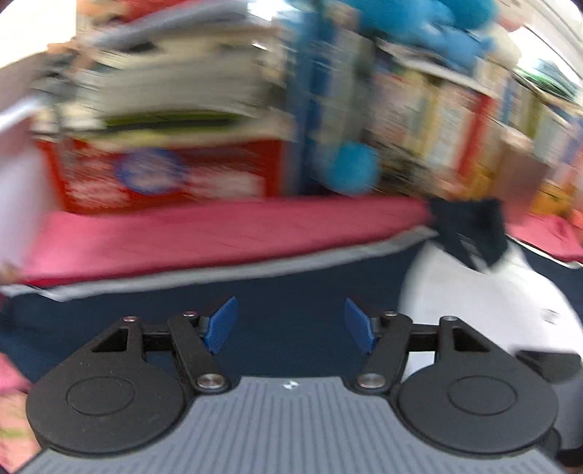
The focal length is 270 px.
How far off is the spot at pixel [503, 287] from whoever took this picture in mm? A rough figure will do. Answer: 273 mm from the camera.
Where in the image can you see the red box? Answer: [168, 171]
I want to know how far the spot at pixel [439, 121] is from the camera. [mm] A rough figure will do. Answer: Roughly 427 mm.
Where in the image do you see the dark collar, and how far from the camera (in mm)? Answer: [470, 229], 348 mm
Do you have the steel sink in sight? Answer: Nope
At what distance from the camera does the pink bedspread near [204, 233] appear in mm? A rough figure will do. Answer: The pink bedspread near [204, 233] sits about 312 mm away.
